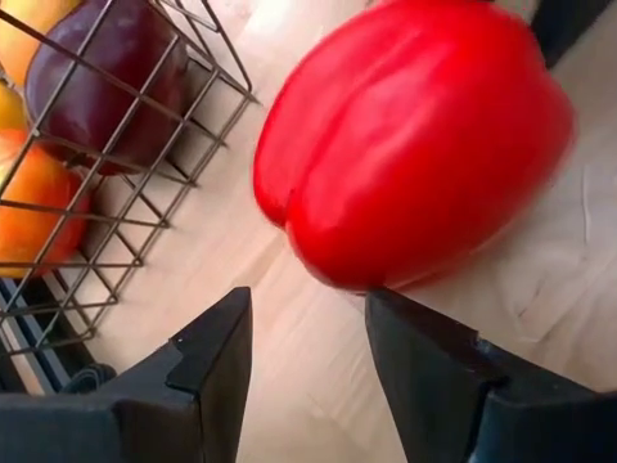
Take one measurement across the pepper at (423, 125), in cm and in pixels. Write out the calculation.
Real size ≈ 7.5 cm
Edges: (288, 233), (534, 39)
Size in the image = √((534 − 288)² + (233 − 39)²) = 313 px
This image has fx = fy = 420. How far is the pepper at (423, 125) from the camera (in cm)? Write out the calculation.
Distance from the camera = focal length × real size / size in the image = 420 × 7.5 / 313 = 10.1 cm
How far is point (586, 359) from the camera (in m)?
0.128
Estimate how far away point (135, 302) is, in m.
0.223
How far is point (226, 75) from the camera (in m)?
0.201
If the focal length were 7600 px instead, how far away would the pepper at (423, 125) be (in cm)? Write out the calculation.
Distance from the camera = focal length × real size / size in the image = 7600 × 7.5 / 313 = 182.1 cm
